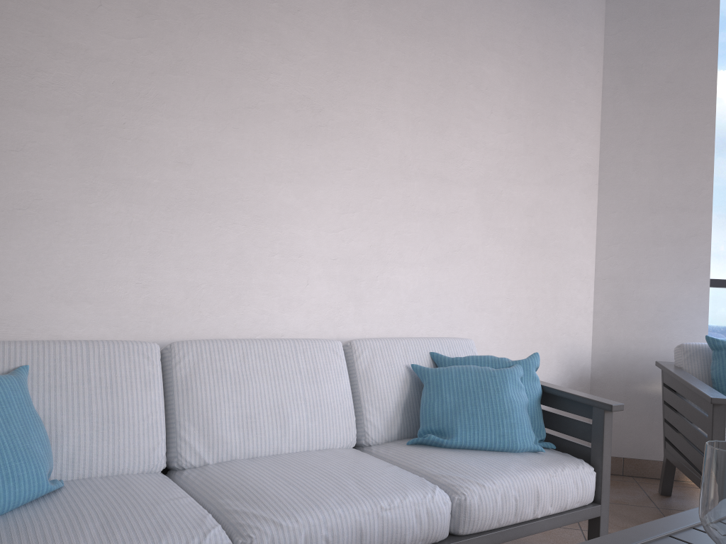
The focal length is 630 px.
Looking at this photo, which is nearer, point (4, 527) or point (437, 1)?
point (4, 527)

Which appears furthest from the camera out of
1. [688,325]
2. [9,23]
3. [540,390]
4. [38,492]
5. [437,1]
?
[688,325]

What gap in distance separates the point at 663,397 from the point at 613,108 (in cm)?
158

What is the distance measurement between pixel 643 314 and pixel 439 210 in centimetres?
141

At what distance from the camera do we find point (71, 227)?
1.97 metres

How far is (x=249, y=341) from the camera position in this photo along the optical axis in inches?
83.3

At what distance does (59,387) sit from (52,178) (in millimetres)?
652

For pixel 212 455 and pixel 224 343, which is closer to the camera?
pixel 212 455

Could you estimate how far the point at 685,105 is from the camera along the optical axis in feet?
11.2

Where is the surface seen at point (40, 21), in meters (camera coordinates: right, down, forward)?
(-0.98, -0.76, 1.91)

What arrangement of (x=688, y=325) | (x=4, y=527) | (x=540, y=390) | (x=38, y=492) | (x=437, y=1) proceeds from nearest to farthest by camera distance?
(x=4, y=527) < (x=38, y=492) < (x=540, y=390) < (x=437, y=1) < (x=688, y=325)

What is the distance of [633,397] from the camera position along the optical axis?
3.41 meters

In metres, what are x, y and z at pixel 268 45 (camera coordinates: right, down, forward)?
(-0.35, -0.84, 2.34)

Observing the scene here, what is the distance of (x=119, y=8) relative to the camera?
204 centimetres

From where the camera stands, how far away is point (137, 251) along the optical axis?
208cm

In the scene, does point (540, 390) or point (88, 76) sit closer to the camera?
point (88, 76)

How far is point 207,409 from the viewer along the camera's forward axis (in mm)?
1928

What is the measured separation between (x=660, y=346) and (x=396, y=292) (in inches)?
65.1

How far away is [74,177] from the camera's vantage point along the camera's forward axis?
1971mm

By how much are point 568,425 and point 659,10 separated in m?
2.44

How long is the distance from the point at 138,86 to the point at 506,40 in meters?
1.82

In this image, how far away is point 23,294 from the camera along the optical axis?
1895mm

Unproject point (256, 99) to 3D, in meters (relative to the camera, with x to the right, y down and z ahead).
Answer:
(-0.39, -0.64, 2.32)
